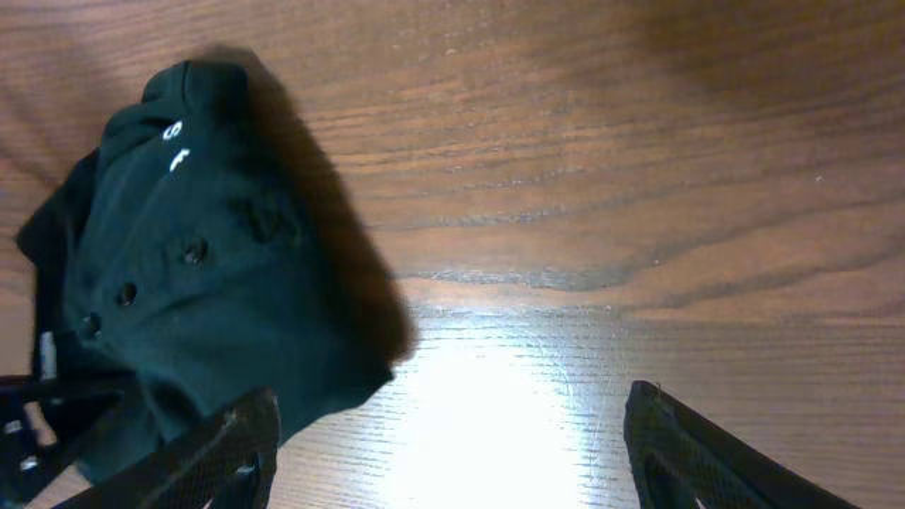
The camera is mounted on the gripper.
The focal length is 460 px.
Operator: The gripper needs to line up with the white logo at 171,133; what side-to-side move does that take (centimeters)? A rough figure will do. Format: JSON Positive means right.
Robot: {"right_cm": -15}
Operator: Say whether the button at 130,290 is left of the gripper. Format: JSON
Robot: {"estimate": true}
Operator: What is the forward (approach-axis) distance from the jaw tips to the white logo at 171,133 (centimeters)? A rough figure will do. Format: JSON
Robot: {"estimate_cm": 17}
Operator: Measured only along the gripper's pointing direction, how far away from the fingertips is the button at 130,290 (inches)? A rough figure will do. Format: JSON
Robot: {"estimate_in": 6}
